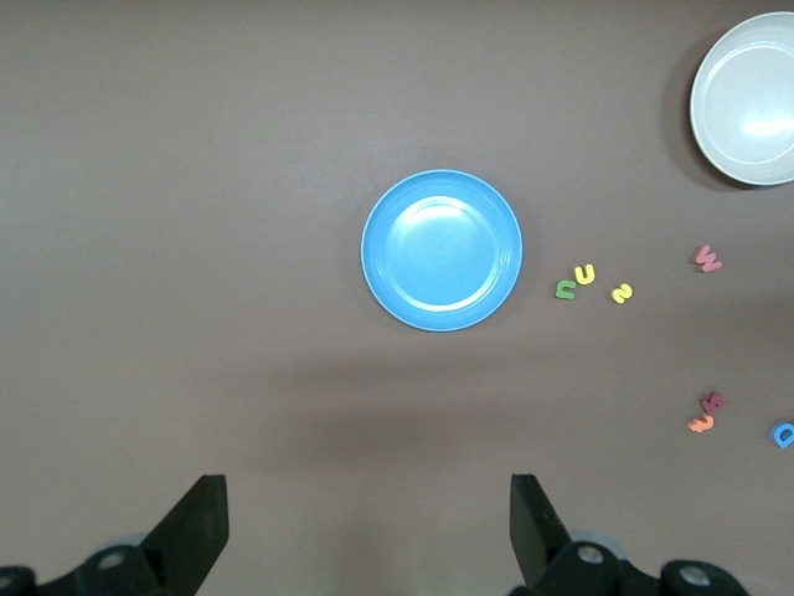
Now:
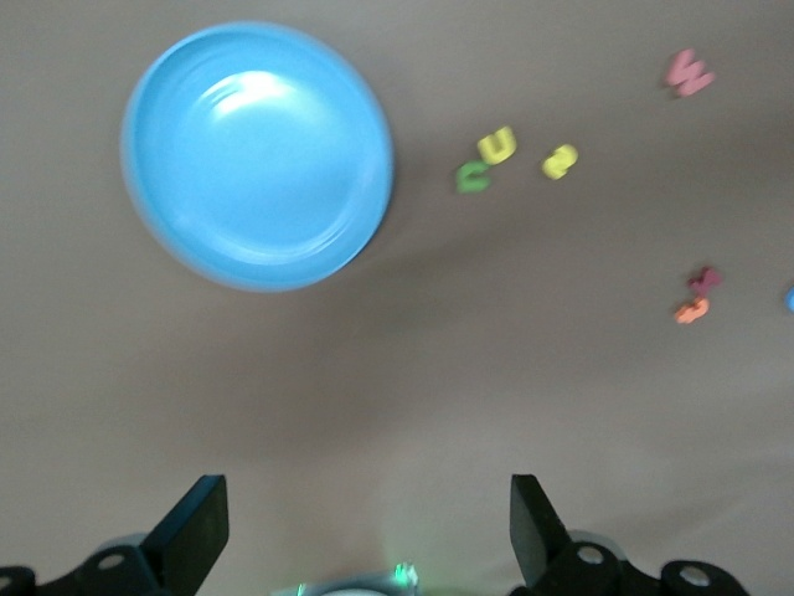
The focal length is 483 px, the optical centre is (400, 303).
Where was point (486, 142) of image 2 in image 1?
[579, 269]
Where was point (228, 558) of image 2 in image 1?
[293, 556]
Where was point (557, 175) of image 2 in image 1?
[618, 302]
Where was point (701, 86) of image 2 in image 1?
[714, 268]
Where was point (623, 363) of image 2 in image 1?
[647, 453]
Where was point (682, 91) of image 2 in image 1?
[703, 268]
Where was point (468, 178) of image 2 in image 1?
[562, 289]
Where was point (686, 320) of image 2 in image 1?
[697, 430]
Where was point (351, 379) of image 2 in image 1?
[446, 414]
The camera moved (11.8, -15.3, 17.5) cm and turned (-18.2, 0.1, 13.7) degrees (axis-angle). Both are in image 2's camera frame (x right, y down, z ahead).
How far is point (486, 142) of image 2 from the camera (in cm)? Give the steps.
Match in image 1: (579, 269)
Lens distortion: small
Corrected for the turn = (579, 269) rotated by (18.2, -0.1, -13.7) degrees = (561, 60)
Disparity in y = 60 - 142 = -82 px
Pixels from centre = 60 - 303 = -243 px
Depth = (focal length * move down - pixels from centre * move ahead) / disparity = (483 * (-15.3) - (-243) * 17.5) / (-82) = (-7389.9 - (-4252.5)) / (-82) = -3137.4 / (-82) = 38.3 cm
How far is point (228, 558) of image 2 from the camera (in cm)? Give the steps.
Match in image 1: (293, 556)
Lens distortion: small
Corrected for the turn = (293, 556) rotated by (18.2, -0.1, -13.7) degrees = (343, 400)
Disparity in y = 400 - 558 = -158 px
Pixels from centre = 400 - 303 = 97 px
Depth = (focal length * move down - pixels from centre * move ahead) / disparity = (483 * (-15.3) - 97 * 17.5) / (-158) = (-7389.9 - 1697.5) / (-158) = -9087.4 / (-158) = 57.5 cm
